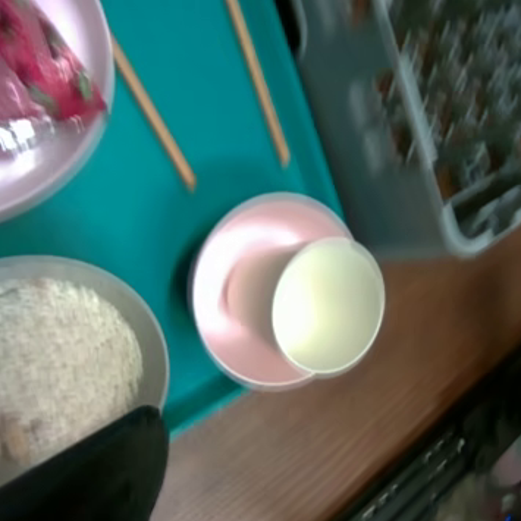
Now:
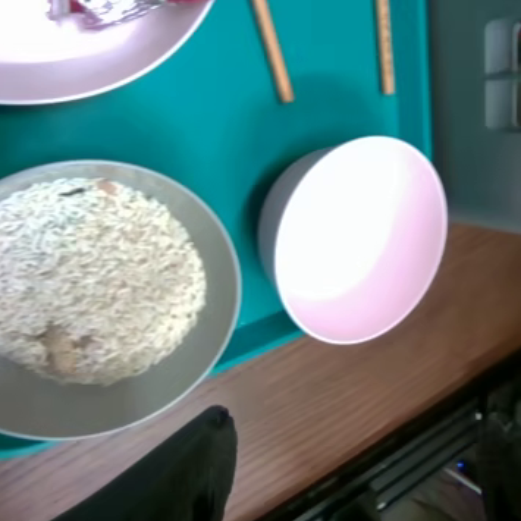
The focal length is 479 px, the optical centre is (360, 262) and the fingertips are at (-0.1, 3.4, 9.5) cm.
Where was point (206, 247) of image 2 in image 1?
[133, 320]
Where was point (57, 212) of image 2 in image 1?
out of view
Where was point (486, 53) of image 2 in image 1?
[356, 109]
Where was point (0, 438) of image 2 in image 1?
out of view
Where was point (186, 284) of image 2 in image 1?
[123, 356]
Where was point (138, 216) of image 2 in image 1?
[70, 303]
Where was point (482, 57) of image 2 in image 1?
[354, 114]
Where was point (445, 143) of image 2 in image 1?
[349, 197]
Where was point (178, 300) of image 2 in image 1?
[117, 371]
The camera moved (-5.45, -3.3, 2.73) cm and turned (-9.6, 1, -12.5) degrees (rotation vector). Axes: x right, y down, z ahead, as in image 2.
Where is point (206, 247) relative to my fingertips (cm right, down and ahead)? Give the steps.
Same point in image 1: (133, 320)
Lens distortion: small
With the camera's turn undone = (133, 320) rotated by (9.6, -1, 12.5) degrees = (124, 188)
Disparity in x = 124 - 206 = -82 px
Pixels from centre = 124 - 360 = -236 px
Depth = (focal length * move right - pixels from centre * move ahead) / disparity = (479 * (-5.45) - (-236) * 2.73) / (-82) = (-2610.55 - (-644.28)) / (-82) = -1966.27 / (-82) = 24.0 cm
Right of the camera = (x - centre x) * depth / focal length = (206 - 360) * 24.0 / 479 = -7.7 cm
Down from the camera = (y - centre y) * depth / focal length = (247 - 262) * 24.0 / 479 = -0.8 cm
From the fingertips = (right, down, depth) - fingertips = (-7.7, -0.8, 24.0) - (-0.1, 3.4, 9.5) = (-7.6, -4.2, 14.5) cm
Would closing now pinch that exact spot? no
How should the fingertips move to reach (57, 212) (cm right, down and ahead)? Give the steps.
Same point in image 1: out of view, so can't triangulate
Depth by eye ≈ 20.6 cm
Right of the camera ≈ -13.2 cm
Down from the camera ≈ -2.2 cm
From the fingertips = (right, down, depth) - fingertips = (-13.2, -2.2, 20.6) - (-0.1, 3.4, 9.5) = (-13.1, -5.6, 11.1) cm
Would closing now pinch that exact spot? no
